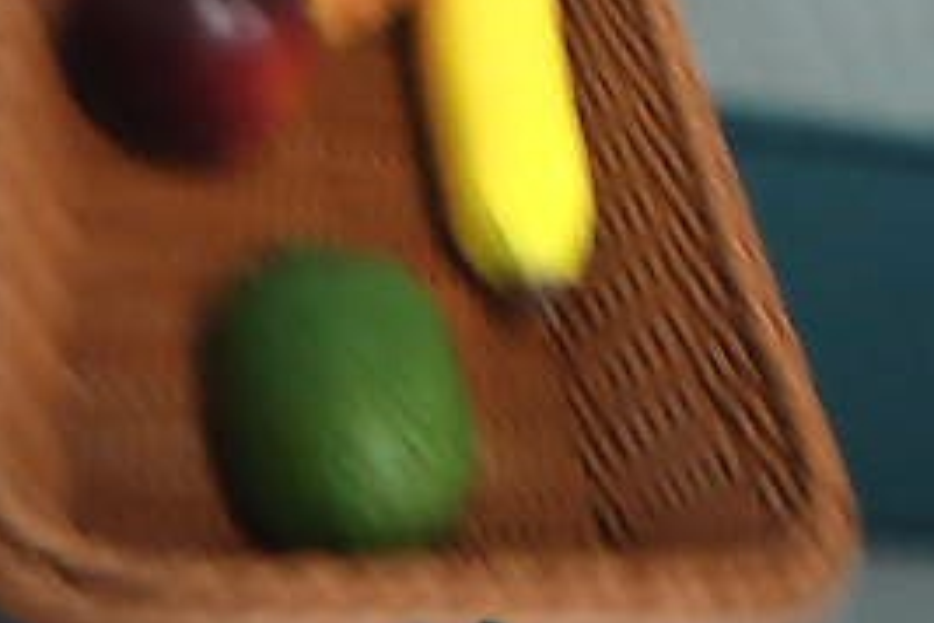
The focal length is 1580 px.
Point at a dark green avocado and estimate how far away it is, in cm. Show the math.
Pixel: (344, 404)
Opposite edges: (208, 412), (465, 383)
Size in pixels = √((465 - 208)² + (412 - 383)²) = 259 px
Real size ≈ 5.6 cm
Distance = focal length × real size / size in pixels = 1580 × 5.6 / 259 = 34.2 cm
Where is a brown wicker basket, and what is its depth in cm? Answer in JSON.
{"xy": [8, 505], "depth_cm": 27.8}
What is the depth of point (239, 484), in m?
0.34
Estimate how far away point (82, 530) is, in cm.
34.1
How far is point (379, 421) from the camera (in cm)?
32.0
